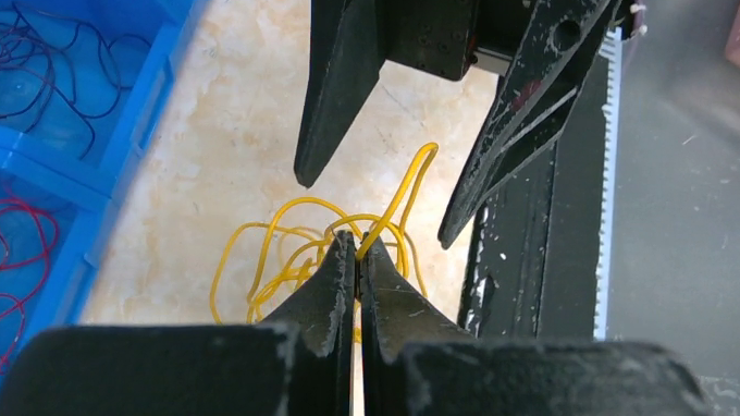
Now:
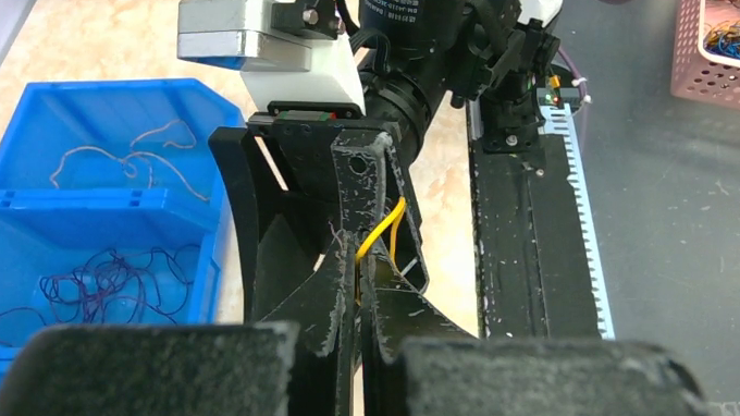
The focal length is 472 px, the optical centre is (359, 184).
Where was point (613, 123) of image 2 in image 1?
[659, 65]
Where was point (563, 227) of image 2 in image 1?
[585, 156]
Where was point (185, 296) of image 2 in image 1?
[114, 102]
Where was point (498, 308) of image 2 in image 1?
[498, 224]
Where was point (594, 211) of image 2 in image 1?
[620, 152]
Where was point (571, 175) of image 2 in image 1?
[607, 106]
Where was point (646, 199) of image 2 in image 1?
[672, 154]
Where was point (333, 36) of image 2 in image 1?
moved
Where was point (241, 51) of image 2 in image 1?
moved
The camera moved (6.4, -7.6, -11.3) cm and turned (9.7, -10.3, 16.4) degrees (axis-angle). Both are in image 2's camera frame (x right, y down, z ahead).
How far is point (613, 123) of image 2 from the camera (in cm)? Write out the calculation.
Same point in image 1: (659, 65)
Lens distortion: small
Corrected for the turn = (659, 65) rotated by (-9.7, 10.3, -16.4) degrees = (734, 38)
Shift in x = 734 - 613 = 121 px
Pixels from centre = 734 - 359 = 375 px
Depth = (focal length · move right - pixels from centre · move ahead) / shift = (472 · 6.4 - 375 · (-11.3)) / 121 = (3020.8 - (-4237.5)) / 121 = 7258.3 / 121 = 60.0 cm
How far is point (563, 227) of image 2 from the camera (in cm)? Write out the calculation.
Same point in image 1: (585, 156)
Lens distortion: small
Corrected for the turn = (585, 156) rotated by (-9.7, 10.3, -16.4) degrees = (689, 154)
Shift in x = 689 - 563 = 126 px
Pixels from centre = 689 - 359 = 330 px
Depth = (focal length · move right - pixels from centre · move ahead) / shift = (472 · 6.4 - 330 · (-11.3)) / 126 = (3020.8 - (-3729)) / 126 = 6749.8 / 126 = 53.6 cm
